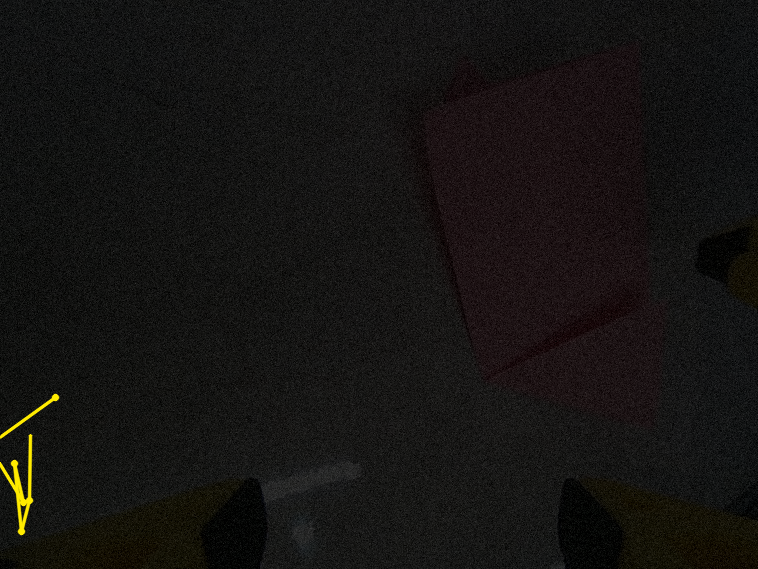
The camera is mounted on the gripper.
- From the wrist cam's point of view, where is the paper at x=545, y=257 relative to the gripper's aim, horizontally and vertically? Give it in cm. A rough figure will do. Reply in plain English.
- In the wrist camera view, aligning the jaws with the paper at x=545, y=257 takes a move of 5cm to the right and 0cm up.
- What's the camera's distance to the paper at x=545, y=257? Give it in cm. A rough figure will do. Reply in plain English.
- The paper at x=545, y=257 sits 20cm from the camera.
